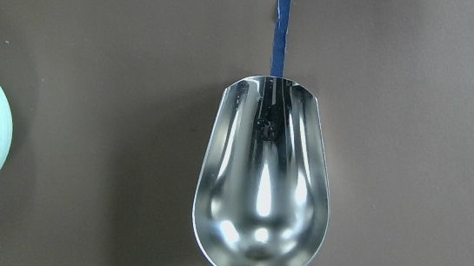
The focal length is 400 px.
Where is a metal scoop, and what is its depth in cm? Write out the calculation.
Pixel: (262, 194)
Endpoints: (196, 194), (327, 194)
Apparent size = 327 − 196 = 131 px
Real size ≈ 9.6 cm
Depth = focal length × real size / apparent size = 400 × 9.6 / 131 = 29.3 cm
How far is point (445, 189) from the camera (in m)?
0.33
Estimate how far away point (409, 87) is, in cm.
31.9
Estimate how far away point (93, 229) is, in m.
0.33
